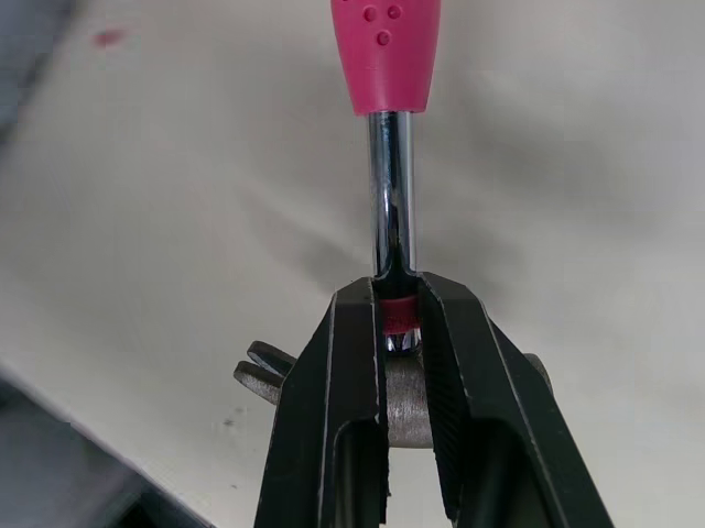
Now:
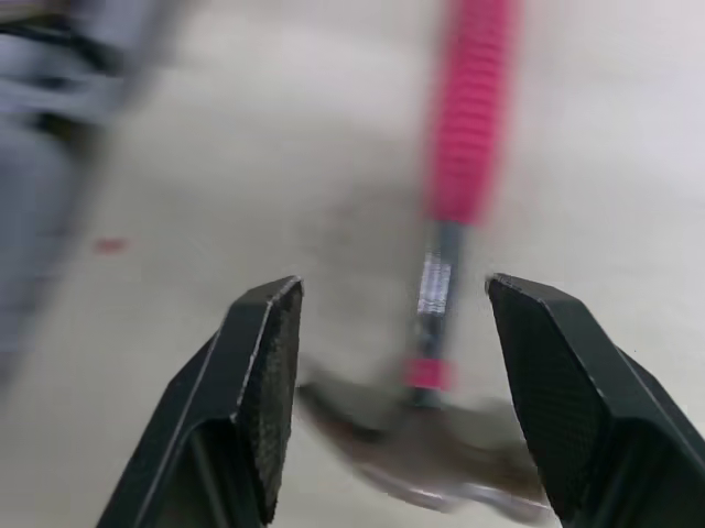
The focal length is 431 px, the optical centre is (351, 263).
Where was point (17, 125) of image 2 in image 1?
out of view
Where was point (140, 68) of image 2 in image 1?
out of view
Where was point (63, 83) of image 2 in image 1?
out of view
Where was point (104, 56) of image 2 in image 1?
out of view
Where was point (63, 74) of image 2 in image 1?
out of view
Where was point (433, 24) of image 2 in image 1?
out of view
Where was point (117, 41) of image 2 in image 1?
out of view
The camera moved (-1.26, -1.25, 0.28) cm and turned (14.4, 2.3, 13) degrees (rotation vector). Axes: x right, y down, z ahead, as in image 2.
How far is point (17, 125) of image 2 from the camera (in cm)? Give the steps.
Same point in image 1: out of view, so can't triangulate
Depth by eye ≈ 13.6 cm
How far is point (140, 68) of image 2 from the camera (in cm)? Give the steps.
Same point in image 1: out of view, so can't triangulate
Depth by eye ≈ 14.4 cm
